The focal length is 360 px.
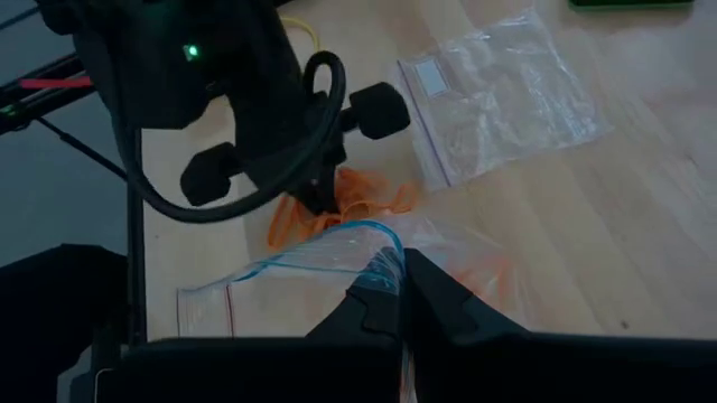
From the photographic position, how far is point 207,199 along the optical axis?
11.67 inches

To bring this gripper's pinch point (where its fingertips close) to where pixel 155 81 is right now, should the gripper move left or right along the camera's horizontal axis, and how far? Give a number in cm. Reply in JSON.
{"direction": "left", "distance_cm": 11.8}

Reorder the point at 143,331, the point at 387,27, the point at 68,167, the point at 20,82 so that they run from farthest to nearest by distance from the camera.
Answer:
the point at 68,167, the point at 20,82, the point at 387,27, the point at 143,331

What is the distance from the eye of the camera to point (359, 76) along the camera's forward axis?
1.340ft

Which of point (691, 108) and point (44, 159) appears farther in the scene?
point (44, 159)

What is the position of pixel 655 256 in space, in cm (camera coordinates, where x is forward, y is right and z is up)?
(27.0, 22.4, -4.0)

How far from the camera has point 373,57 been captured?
41.5 centimetres

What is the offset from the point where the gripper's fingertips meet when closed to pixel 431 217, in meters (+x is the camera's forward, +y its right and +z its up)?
(0.216, 0.054, 0.006)

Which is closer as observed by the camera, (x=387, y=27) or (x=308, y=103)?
(x=308, y=103)

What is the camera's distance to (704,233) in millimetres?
269

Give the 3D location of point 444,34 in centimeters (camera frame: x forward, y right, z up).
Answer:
(40.3, 9.5, 19.0)

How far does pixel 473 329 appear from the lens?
5.8 centimetres

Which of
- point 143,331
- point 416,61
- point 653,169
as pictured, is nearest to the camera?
point 653,169

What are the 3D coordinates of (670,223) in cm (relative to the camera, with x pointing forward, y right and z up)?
(27.7, 24.0, -1.5)

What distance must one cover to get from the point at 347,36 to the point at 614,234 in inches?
13.79

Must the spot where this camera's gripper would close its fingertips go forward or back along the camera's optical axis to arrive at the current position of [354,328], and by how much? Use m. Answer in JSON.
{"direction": "back", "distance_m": 0.049}

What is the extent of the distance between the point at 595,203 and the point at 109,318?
45.6 cm

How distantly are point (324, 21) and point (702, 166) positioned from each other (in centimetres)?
41.5

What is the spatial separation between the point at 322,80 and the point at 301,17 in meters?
0.12

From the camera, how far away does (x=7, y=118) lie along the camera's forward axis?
20.51 inches

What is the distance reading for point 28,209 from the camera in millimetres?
1532

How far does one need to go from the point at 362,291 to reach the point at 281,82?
0.678 feet

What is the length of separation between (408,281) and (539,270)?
0.809ft

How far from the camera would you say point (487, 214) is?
1.030 ft

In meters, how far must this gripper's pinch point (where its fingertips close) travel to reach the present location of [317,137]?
0.13

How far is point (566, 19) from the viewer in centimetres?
37.1

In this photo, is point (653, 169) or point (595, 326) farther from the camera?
point (653, 169)
